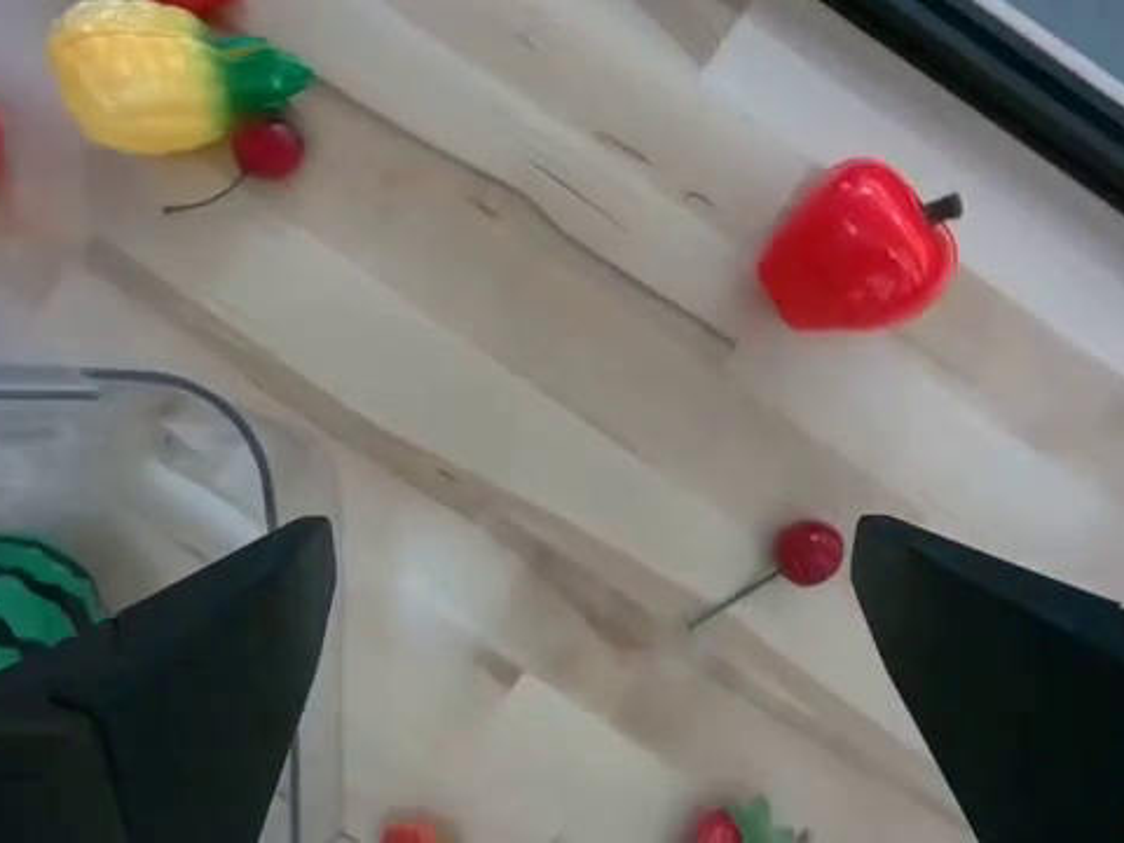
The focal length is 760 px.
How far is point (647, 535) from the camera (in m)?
0.284
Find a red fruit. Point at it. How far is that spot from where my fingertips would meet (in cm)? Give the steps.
Where the fingertips would meet: at (619, 547), depth ≈ 10.9 cm
Red fruit: at (862, 254), depth ≈ 24.2 cm
Forward = object depth − fingertip depth = 24.2 − 10.9 = 13.3 cm
Right of the fingertips ≈ 9.0 cm
Down from the fingertips ≈ -7.0 cm
Straight-line distance = √(forward² + right² + down²) = √(13.3² + 9.0² + (-7.0)²) = 17.5 cm
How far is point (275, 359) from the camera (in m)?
0.280
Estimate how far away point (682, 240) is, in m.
0.286
